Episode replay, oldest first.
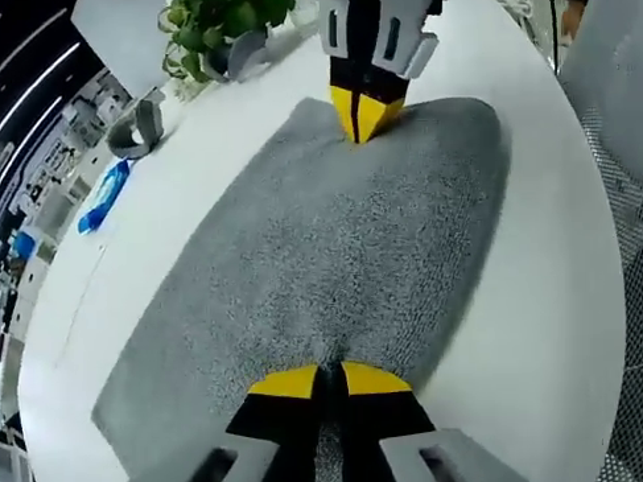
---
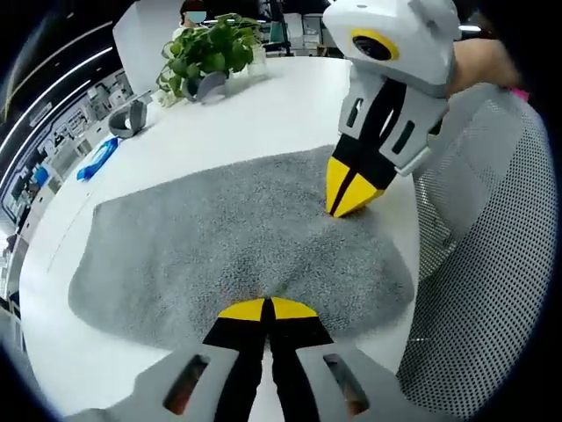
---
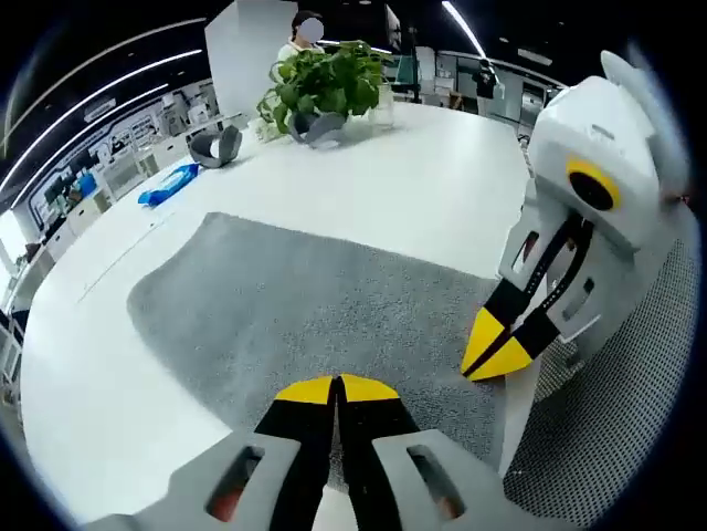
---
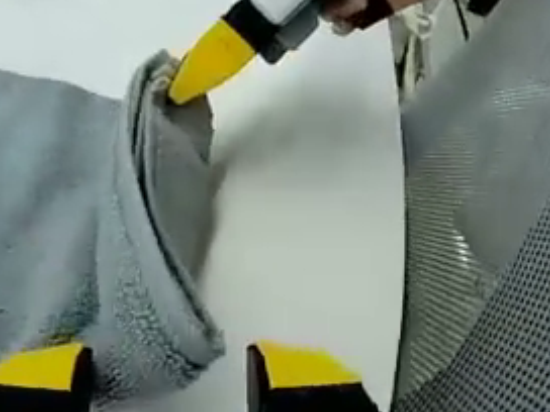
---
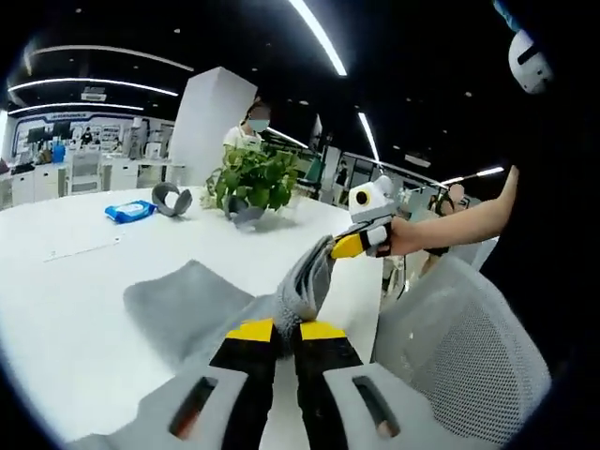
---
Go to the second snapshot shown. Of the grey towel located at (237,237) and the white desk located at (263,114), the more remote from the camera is the white desk.
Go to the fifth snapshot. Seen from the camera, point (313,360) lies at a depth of 6.5 centimeters.
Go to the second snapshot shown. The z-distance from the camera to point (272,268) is 13.2 centimeters.
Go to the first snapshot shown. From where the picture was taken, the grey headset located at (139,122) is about 43.2 centimeters away.
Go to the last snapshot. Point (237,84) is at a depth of 288.5 centimeters.
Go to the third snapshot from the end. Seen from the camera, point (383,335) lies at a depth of 16.6 centimeters.
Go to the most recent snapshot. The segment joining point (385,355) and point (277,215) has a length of 81.2 centimeters.
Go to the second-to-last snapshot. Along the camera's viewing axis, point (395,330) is 18.9 centimeters out.
